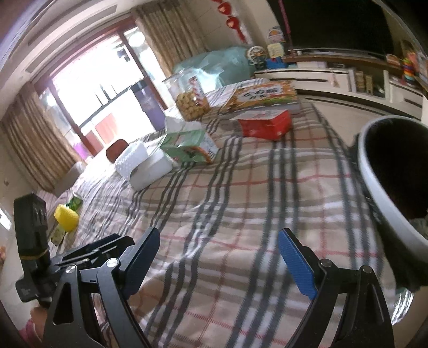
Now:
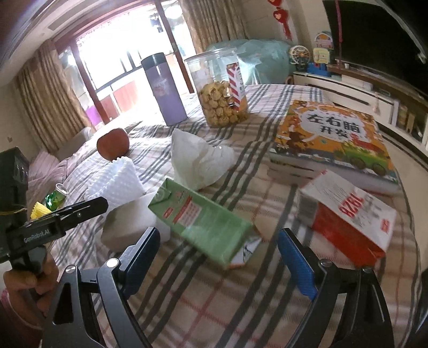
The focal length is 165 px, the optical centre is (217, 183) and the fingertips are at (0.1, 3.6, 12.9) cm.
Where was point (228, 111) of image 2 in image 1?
[196, 108]
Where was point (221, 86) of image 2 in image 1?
[188, 93]
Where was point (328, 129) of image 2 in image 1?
[254, 97]
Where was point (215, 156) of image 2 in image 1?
[190, 126]
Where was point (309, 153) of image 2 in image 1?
[239, 109]
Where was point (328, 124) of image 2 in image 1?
[255, 94]
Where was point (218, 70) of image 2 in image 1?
[185, 83]
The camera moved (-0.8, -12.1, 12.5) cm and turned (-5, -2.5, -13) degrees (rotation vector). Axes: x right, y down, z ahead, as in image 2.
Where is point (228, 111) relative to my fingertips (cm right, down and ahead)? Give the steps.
Match in image 1: (196, 108)
Lens distortion: too large to triangulate
Depth by eye ≈ 28.5 cm
Right of the camera ≈ 2.1 cm
Down from the camera ≈ -13.4 cm
From the fingertips = (right, down, depth) − fingertips = (2.1, -13.4, 28.5) − (0.1, 3.6, 12.9) = (2.0, -17.0, 15.6) cm
If I closed now, would that point be between the fingertips? no
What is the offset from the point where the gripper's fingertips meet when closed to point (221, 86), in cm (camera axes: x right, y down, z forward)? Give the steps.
Match in image 1: (188, 93)
Lens distortion: too large to triangulate
Depth by eye ≈ 25.7 cm
Right of the camera ≈ 0.8 cm
Down from the camera ≈ -17.2 cm
From the fingertips = (right, down, depth) − fingertips = (0.8, -17.2, 25.7) − (0.1, 3.6, 12.9) = (0.7, -20.8, 12.8) cm
If I closed now, would that point be between the fingertips? no
